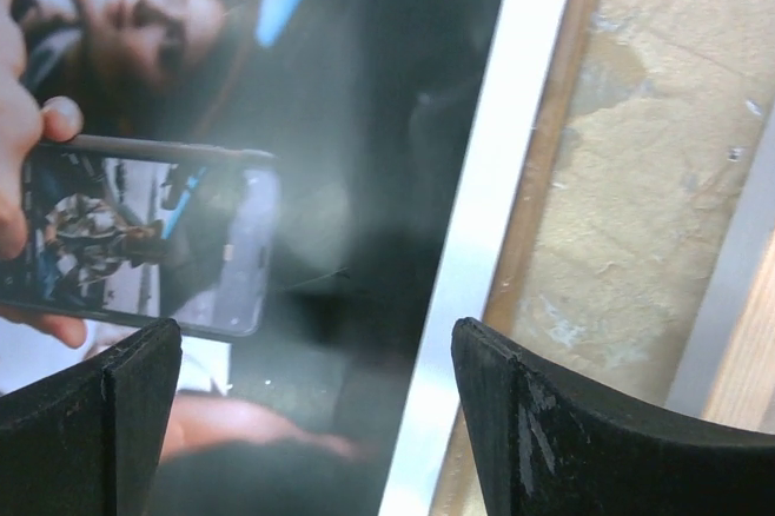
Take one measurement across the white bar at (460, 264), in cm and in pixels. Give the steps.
True span: about 1.7 cm
Endpoints: (442, 259), (493, 273)
Span in pixels = sqrt((493 - 442)^2 + (273 - 259)^2) = 53 px
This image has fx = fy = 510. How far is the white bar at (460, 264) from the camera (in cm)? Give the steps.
Distance = focal length * true span / span in pixels = 510 * 1.7 / 53 = 16.4 cm
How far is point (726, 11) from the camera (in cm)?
14.4
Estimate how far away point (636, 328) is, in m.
0.163
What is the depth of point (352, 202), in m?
0.172
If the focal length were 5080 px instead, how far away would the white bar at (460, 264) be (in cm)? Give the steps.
Distance = focal length * true span / span in pixels = 5080 * 1.7 / 53 = 162.9 cm
